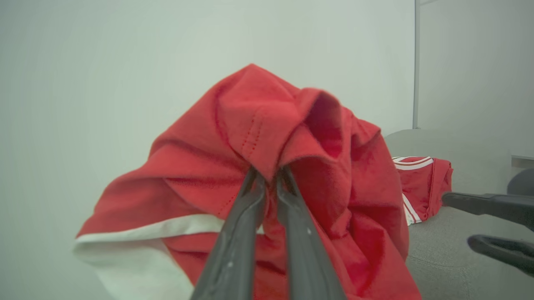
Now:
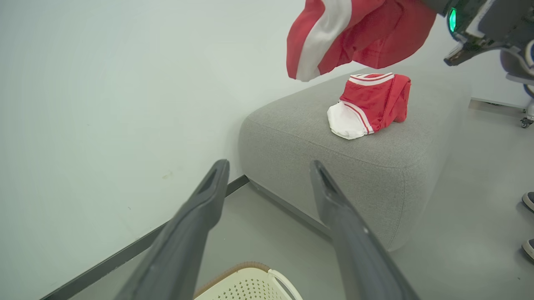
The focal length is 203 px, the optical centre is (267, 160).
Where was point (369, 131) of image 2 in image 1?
[415, 220]
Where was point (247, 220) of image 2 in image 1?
out of view
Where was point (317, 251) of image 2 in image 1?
out of view
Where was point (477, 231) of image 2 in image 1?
out of view
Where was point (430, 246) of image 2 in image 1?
out of view
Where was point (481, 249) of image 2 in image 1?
out of view
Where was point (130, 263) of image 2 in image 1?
out of view
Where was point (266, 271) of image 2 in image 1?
out of view
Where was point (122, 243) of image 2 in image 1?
out of view
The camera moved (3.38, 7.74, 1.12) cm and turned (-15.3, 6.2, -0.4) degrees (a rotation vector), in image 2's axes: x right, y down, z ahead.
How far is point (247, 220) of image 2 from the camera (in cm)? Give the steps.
In image 1: out of view, so can't triangulate
Depth: about 73.5 cm
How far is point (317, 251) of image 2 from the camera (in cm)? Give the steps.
In image 1: out of view, so can't triangulate
Depth: about 61.7 cm
